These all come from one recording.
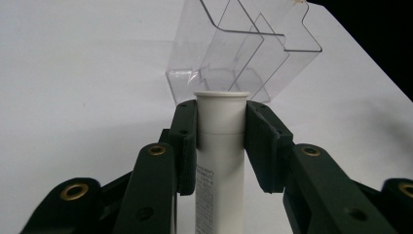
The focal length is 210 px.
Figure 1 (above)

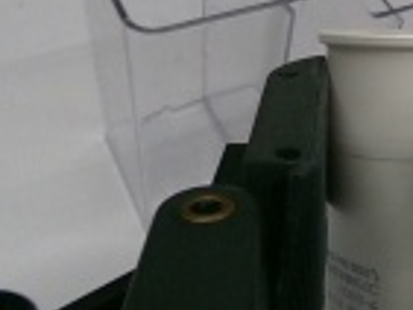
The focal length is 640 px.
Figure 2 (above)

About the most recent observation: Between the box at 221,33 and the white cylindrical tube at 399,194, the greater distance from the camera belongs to the box.
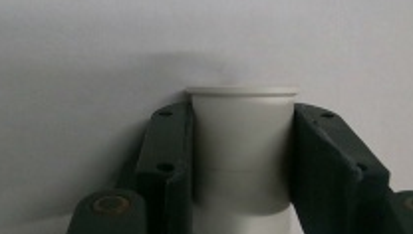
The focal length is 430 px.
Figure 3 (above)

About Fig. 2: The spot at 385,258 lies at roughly 0.098 metres from the camera.
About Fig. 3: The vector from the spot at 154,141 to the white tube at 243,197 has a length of 0.025 metres.
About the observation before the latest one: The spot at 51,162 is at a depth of 0.260 metres.
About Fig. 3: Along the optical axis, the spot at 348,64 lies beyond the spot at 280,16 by 0.020 metres.
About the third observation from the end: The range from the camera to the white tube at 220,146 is 0.099 metres.
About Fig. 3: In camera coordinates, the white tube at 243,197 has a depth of 0.095 metres.
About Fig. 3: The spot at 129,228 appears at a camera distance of 0.065 metres.
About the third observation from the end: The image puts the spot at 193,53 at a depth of 0.167 metres.
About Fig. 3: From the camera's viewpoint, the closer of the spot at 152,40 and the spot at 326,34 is the spot at 152,40.
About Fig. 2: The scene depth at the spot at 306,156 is 0.078 metres.
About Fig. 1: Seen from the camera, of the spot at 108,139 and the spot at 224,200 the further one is the spot at 108,139.
